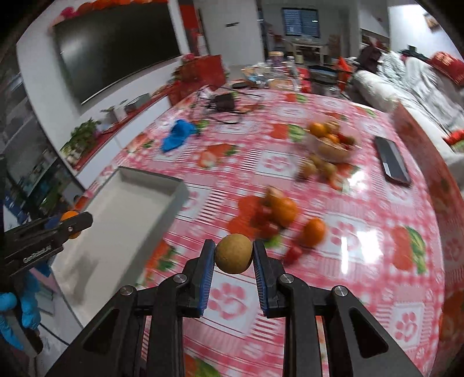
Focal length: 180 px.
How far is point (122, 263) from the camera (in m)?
0.22
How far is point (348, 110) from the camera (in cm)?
43.4
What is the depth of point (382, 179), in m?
0.25
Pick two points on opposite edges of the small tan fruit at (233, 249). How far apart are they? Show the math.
True size ≈ 2.6 cm
Endpoints: (232, 274), (234, 233)
Apparent size = √((234 - 232)² + (274 - 233)²) = 41 px
